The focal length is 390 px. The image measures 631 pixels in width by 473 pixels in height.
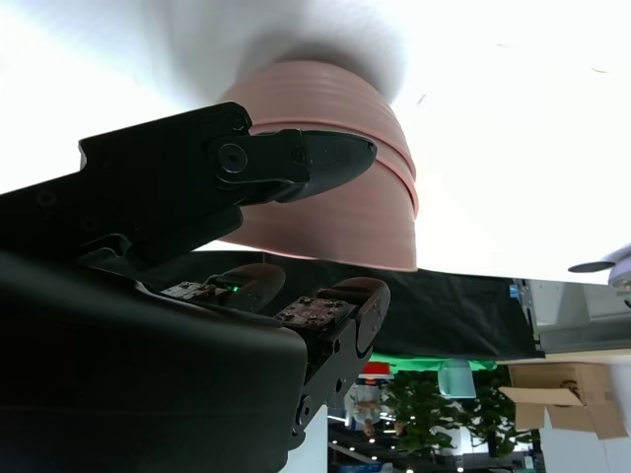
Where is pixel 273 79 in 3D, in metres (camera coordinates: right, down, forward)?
(-0.020, -0.072, 0.174)

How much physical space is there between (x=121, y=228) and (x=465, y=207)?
375mm

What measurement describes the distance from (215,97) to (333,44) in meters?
0.082

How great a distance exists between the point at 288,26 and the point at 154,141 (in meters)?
0.141

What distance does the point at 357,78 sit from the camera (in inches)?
7.34

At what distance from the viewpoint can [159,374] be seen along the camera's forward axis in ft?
0.207

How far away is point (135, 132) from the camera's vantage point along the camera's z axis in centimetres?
7.7

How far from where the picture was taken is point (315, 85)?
0.576ft

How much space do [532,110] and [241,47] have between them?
188 mm

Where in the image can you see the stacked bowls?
(345, 187)

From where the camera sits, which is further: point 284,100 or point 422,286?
point 422,286

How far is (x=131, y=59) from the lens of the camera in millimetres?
210

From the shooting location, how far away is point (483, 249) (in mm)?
518

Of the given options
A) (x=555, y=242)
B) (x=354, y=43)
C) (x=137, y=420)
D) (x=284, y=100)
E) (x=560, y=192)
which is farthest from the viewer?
(x=555, y=242)

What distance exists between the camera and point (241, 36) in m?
0.196

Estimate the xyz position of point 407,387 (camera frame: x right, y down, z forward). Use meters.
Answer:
(0.861, 1.433, 3.736)

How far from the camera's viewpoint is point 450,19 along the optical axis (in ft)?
0.611

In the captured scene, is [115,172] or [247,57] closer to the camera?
[115,172]
